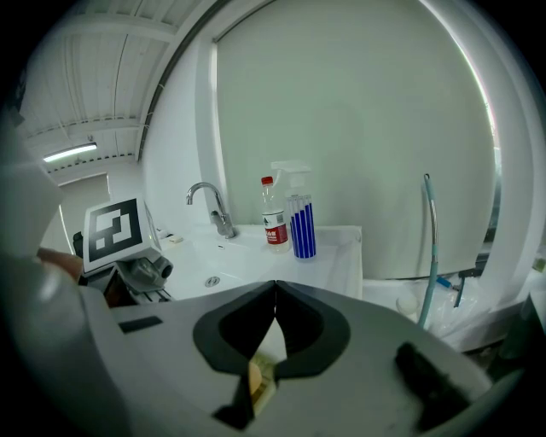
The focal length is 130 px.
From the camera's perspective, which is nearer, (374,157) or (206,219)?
(374,157)

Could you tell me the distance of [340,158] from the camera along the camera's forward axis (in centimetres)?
46.4

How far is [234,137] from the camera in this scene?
0.709 m

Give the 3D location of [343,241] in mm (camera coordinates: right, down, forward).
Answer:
(187, 71, 330)

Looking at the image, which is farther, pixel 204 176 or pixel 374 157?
pixel 204 176

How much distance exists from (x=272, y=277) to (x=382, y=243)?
19.78 inches

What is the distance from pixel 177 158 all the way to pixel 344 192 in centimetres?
121.1

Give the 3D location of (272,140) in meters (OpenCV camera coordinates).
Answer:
(-0.016, -0.381, 0.592)

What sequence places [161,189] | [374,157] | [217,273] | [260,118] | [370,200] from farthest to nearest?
1. [161,189]
2. [260,118]
3. [217,273]
4. [370,200]
5. [374,157]

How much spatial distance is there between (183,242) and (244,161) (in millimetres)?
594

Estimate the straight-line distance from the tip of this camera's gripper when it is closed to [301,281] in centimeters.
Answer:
17.7

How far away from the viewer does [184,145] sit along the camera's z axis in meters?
0.750

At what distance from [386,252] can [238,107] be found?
111.2 centimetres

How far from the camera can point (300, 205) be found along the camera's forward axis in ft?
0.887

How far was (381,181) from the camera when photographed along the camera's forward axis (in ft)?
1.331

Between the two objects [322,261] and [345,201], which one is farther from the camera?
[345,201]

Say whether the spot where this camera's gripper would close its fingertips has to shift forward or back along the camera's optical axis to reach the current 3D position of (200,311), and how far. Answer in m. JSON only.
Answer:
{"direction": "back", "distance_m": 0.051}

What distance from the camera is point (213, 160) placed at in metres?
0.771

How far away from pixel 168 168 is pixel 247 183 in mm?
972

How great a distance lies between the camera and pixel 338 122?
0.424m

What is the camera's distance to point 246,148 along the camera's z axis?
0.685 meters

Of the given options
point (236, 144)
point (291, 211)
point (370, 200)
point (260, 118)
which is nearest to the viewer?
point (291, 211)

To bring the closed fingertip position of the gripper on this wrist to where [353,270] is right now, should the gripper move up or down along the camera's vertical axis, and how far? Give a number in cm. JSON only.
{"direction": "down", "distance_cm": 5.3}

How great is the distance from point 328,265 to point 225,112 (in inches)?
40.29

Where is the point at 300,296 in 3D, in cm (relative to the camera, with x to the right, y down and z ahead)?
(1.6, 5.2, 7.5)

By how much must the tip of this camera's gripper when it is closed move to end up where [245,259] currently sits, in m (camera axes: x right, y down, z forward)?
(-0.104, 0.104, 0.347)

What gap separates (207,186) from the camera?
479mm
